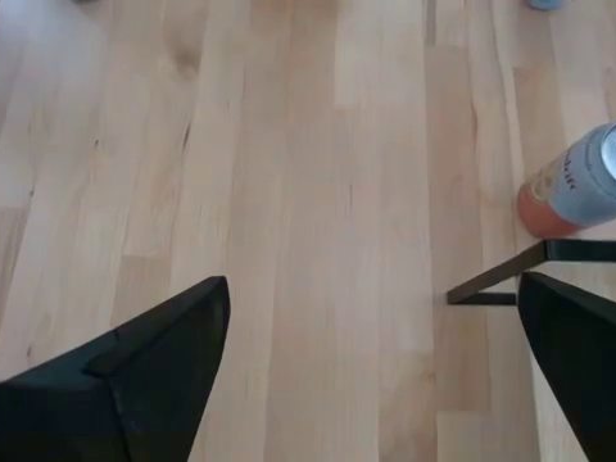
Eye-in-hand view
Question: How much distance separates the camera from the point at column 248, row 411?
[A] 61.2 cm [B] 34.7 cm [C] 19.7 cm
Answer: [B]

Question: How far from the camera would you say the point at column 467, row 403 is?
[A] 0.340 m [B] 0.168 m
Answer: [A]

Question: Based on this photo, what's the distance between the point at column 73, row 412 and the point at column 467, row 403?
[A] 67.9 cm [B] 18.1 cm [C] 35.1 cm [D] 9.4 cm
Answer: [C]

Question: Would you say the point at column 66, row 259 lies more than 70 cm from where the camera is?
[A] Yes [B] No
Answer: [B]

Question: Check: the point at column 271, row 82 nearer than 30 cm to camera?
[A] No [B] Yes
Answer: [A]

